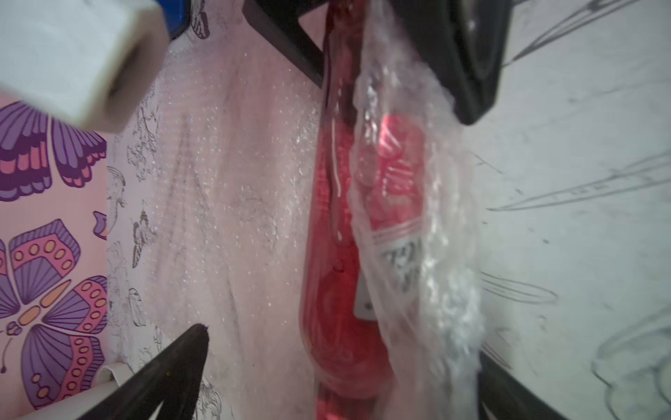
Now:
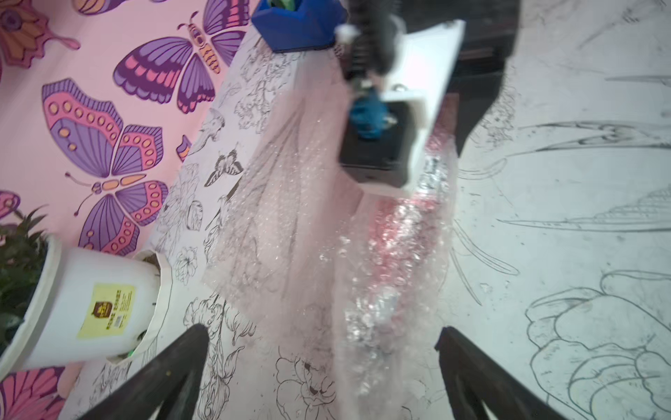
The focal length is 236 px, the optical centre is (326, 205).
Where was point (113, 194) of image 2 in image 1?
[40, 323]
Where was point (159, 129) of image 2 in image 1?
[58, 222]
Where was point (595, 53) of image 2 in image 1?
out of view
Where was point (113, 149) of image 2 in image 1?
[8, 276]
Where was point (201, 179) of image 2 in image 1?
[127, 259]
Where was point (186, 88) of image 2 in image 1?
[66, 156]
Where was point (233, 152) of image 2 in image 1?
[143, 215]
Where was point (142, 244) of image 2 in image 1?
[106, 353]
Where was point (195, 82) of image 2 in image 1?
[74, 143]
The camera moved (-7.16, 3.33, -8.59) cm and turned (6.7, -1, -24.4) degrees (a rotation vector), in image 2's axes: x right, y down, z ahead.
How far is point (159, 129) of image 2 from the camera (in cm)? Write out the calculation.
Same point in image 1: (58, 222)
Lens distortion: small
Without the rotation = (58, 222) rotated by (-6.7, 1, 24.4) degrees = (81, 140)
Shift in x = 81 − 159 = -78 px
Pixels from centre = 81 − 326 = -245 px
Depth = (focal length × move right − pixels from centre × move ahead) ÷ shift = (236 × (-7.16) − (-245) × (-8.59)) ÷ (-78) = (-1689.76 − 2104.55) ÷ (-78) = -3794.31 ÷ (-78) = 48.6 cm
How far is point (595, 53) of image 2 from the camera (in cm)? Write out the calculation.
Same point in image 1: out of view, so can't triangulate
Depth by eye ≈ 19.1 cm
